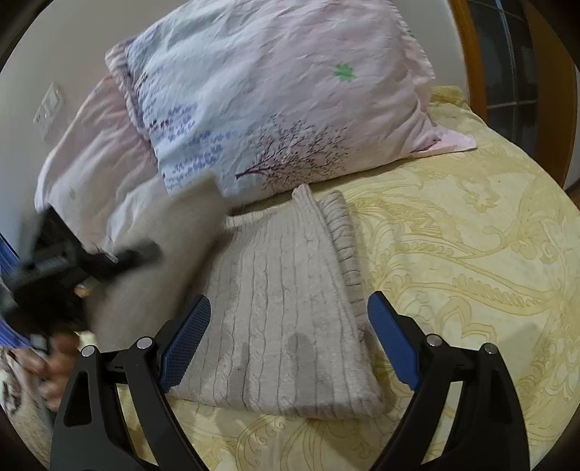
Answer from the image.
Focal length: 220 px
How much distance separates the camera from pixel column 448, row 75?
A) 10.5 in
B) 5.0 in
A
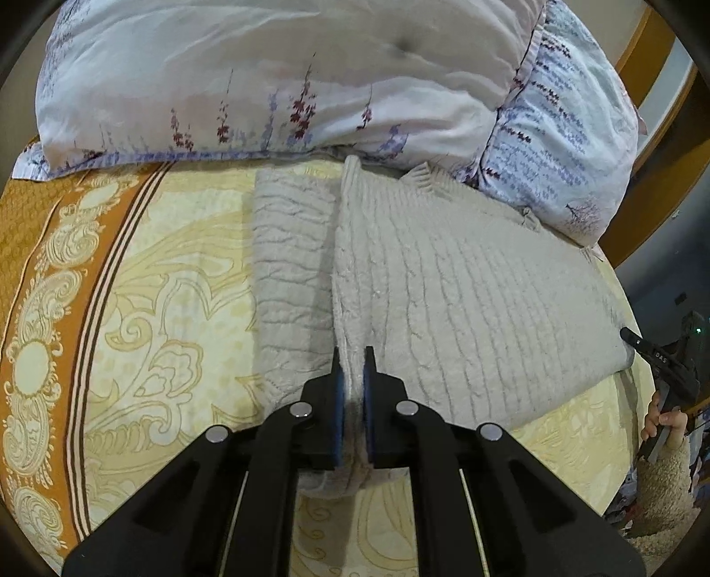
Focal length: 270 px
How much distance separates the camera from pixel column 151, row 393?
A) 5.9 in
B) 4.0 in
B
